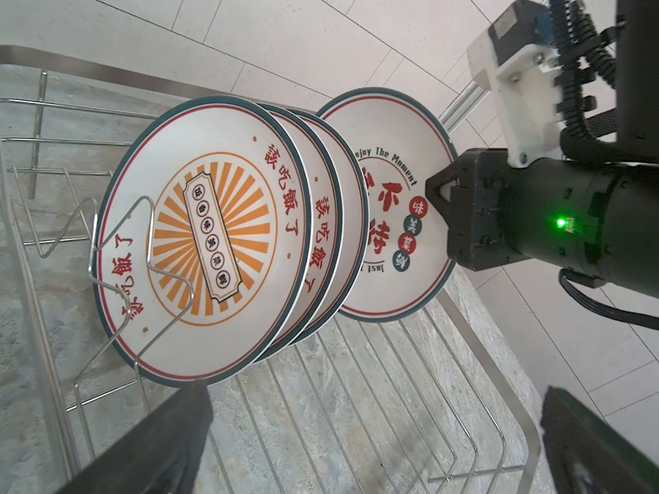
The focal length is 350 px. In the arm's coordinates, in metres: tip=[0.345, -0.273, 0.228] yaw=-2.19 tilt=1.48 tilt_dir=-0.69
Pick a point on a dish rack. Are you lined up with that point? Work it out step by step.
Dish rack: pixel (418, 367)
Where the gripper would land if lowered straight down: below the picture
Offset right in the picture ~ 0.235 m
Offset up in the picture ~ 0.212 m
Picture right, in the arm's axes = (cos(yaw), sin(yaw)) = (cos(-2.19), sin(-2.19)) = (-0.580, -0.814)
Picture up, in the arm's axes = (-sin(yaw), cos(yaw)) = (0.814, -0.580)
Move = offset right * picture right + offset up * picture up = 0.235 * (-0.580, -0.814) + 0.212 * (0.814, -0.580) = (0.036, -0.314) m
New position = tip + move = (0.345, -0.273) + (0.036, -0.314) = (0.381, -0.587) m
Length of the move = sqrt(0.036**2 + (-0.314)**2) = 0.316 m
Lined up (within 0.02 m)? 0.316 >= 0.02, so no
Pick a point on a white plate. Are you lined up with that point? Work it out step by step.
White plate: pixel (214, 163)
Where the gripper would land if lowered straight down: below the picture
Offset right in the picture ~ -0.075 m
Offset up in the picture ~ 0.179 m
Picture right, in the arm's axes = (cos(yaw), sin(yaw)) = (cos(-2.19), sin(-2.19)) = (-0.580, -0.814)
Picture up, in the arm's axes = (-sin(yaw), cos(yaw)) = (0.814, -0.580)
Move = offset right * picture right + offset up * picture up = -0.075 * (-0.580, -0.814) + 0.179 * (0.814, -0.580) = (0.189, -0.043) m
New position = tip + move = (0.345, -0.273) + (0.189, -0.043) = (0.534, -0.316) m
Length of the move = sqrt(0.189**2 + (-0.043)**2) = 0.194 m
Lined up (within 0.02 m)? 0.194 >= 0.02, so no
